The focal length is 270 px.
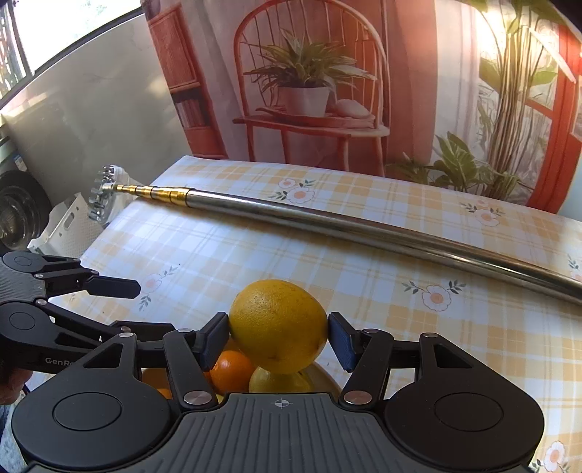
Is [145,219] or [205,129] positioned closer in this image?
[145,219]

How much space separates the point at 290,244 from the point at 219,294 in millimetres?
100

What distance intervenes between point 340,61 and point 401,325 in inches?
22.51

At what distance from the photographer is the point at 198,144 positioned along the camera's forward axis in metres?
0.923

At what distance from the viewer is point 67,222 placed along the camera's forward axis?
0.885 m

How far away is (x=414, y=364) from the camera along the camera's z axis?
8.2 centimetres

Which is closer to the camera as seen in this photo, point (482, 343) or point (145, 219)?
point (482, 343)

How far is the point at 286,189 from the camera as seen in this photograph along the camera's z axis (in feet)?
1.296

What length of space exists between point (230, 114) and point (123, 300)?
26.71 inches

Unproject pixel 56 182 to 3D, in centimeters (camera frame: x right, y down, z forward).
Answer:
(-115.0, -36.8, 101.9)

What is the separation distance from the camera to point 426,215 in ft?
1.019

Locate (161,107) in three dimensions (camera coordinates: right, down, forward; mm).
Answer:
(-526, -652, 1006)

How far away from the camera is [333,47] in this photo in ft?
1.550

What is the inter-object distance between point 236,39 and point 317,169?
0.480 metres

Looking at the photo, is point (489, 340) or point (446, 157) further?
point (446, 157)

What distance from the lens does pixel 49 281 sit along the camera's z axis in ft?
0.511

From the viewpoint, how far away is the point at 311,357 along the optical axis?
4.97 inches

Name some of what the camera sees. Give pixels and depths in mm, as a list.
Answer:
- large yellow citrus (278,326): 121 mm
